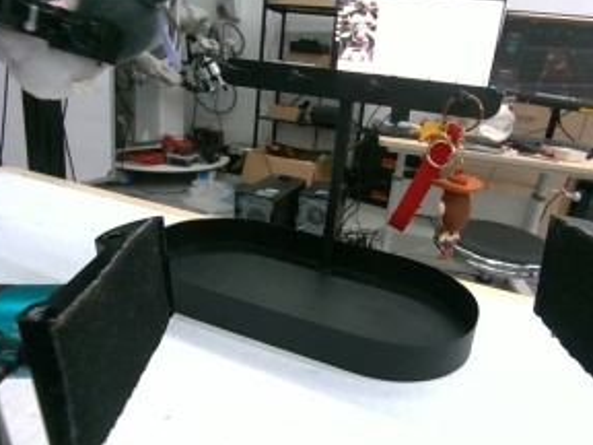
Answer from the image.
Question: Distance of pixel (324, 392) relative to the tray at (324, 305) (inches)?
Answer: I'd say 4.5 inches.

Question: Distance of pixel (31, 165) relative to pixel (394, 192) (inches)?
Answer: I'd say 52.0 inches.

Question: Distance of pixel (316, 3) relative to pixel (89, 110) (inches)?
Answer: I'd say 59.5 inches.

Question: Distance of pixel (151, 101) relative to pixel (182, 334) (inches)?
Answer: I'd say 113.7 inches.

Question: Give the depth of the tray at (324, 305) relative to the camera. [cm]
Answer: Depth: 39.3 centimetres.

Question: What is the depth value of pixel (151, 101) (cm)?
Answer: Roughly 294.3 centimetres.

